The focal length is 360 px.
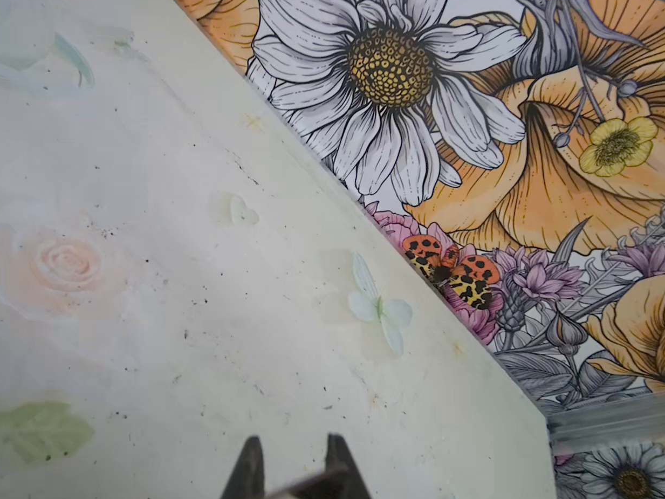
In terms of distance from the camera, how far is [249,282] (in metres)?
0.308

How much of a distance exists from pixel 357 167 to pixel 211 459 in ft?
1.326

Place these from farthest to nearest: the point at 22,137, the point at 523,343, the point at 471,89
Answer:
the point at 523,343
the point at 471,89
the point at 22,137

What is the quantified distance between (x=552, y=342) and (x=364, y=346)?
371 millimetres

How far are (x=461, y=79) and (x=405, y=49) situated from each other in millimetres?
73

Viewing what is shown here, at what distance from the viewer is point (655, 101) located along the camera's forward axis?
40.8cm

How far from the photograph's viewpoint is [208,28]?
48.5cm

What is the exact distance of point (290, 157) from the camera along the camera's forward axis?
1.456 ft

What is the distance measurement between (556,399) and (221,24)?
29.53 inches

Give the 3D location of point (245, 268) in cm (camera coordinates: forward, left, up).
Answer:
(31.4, 7.9, -1.6)

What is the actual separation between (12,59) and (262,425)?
1.042ft

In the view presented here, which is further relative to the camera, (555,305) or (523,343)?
(523,343)

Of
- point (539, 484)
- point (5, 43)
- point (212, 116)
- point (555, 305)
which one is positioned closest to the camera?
point (5, 43)

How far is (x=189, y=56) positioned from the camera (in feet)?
1.316

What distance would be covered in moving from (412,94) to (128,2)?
34.2 cm

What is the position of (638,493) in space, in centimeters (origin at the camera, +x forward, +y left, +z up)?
(53.7, -40.7, -30.5)

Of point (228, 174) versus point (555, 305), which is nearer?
point (228, 174)

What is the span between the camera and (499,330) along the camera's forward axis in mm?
608

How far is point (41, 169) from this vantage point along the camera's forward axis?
0.229 m

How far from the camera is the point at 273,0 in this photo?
449 mm

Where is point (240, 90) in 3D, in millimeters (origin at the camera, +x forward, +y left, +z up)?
(437, 116, 183)

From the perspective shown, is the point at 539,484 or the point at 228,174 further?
the point at 539,484

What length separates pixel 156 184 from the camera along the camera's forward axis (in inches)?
11.37
